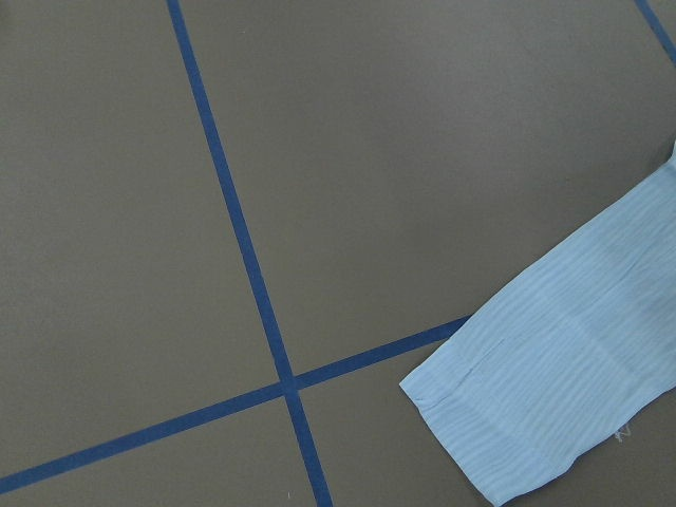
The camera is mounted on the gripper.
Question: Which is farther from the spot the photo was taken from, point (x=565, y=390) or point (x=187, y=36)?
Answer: point (x=187, y=36)

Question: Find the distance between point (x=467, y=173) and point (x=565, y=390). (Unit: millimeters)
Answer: 177

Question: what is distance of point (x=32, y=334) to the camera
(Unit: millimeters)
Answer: 353

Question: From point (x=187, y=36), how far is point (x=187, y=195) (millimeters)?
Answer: 149

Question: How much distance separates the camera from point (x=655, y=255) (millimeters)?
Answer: 375

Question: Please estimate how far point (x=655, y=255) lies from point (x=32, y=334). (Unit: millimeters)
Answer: 467

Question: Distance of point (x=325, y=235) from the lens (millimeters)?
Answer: 377

